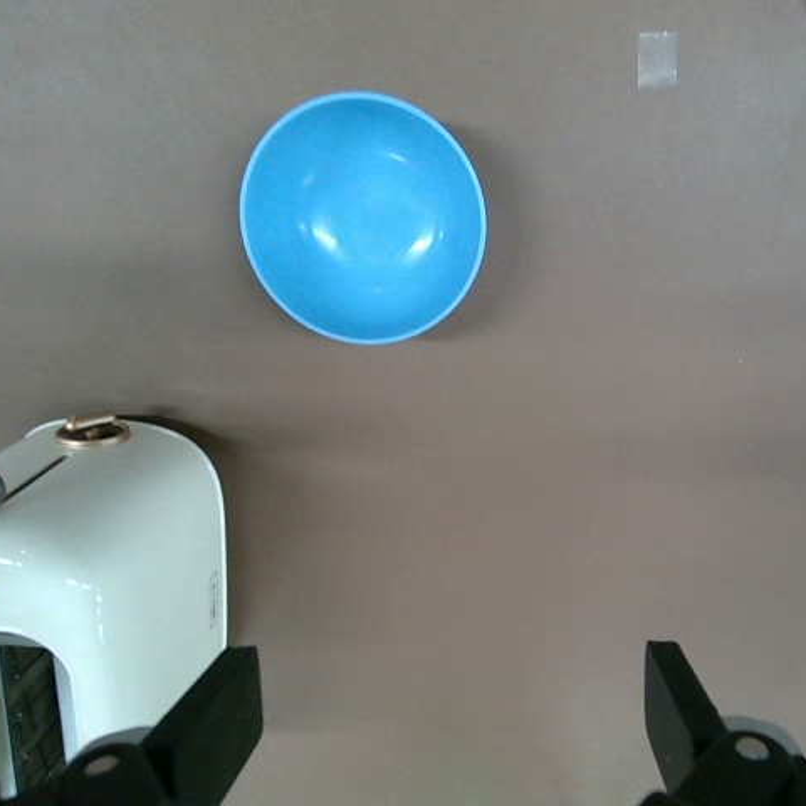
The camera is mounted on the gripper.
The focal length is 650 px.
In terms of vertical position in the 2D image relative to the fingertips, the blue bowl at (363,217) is further up.
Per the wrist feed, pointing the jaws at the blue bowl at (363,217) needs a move up.
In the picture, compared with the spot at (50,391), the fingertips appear lower.
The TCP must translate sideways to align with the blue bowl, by 2.8 inches to the left.
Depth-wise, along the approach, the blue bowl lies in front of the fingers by 9.7 inches.
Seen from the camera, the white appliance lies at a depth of 12.4 inches.
